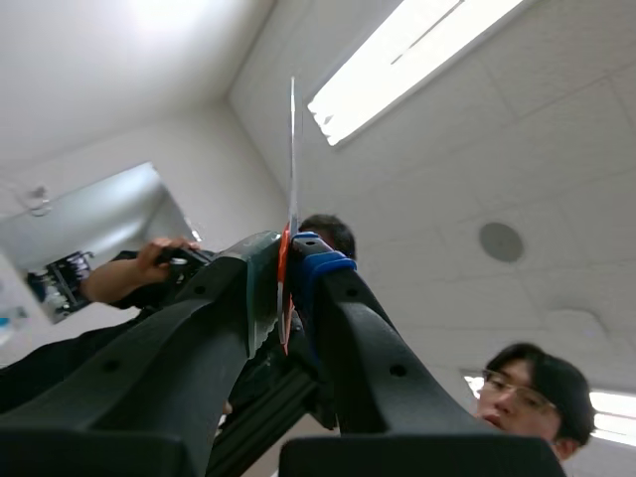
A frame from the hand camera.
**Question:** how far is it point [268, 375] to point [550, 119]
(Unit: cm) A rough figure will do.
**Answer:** 114 centimetres

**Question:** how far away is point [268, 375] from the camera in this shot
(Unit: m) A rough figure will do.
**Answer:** 0.77 metres

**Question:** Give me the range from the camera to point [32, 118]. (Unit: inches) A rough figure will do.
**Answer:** 68 inches

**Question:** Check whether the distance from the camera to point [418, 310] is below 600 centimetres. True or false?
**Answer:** True

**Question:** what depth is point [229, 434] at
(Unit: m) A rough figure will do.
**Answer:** 0.70 metres

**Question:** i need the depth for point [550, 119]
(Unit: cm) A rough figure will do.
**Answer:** 121 centimetres

